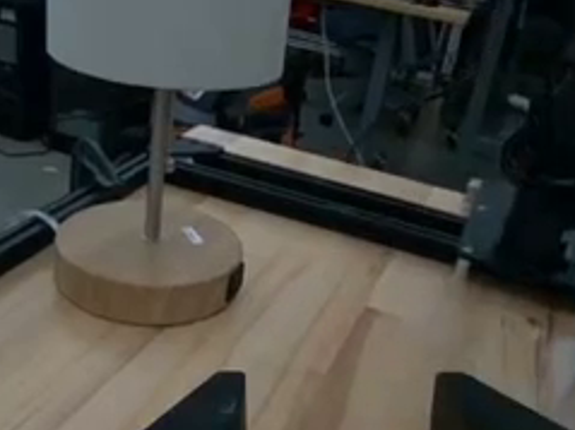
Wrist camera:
Measured from the camera, the closer of the surface at column 528, row 303 and the surface at column 164, row 42 is the surface at column 164, row 42.
The surface at column 37, row 118 appears at a camera distance of 3048 mm.
From the viewpoint of this photo, the surface at column 501, row 351 is 576 mm away.
Along the camera's viewing axis, the surface at column 448, row 152 is 3467 mm out.
In this photo, of the surface at column 330, row 13 and the surface at column 535, row 118, the more distant one is the surface at column 330, row 13.
The distance of the surface at column 164, row 42 from the surface at column 501, row 351 is about 328 mm.
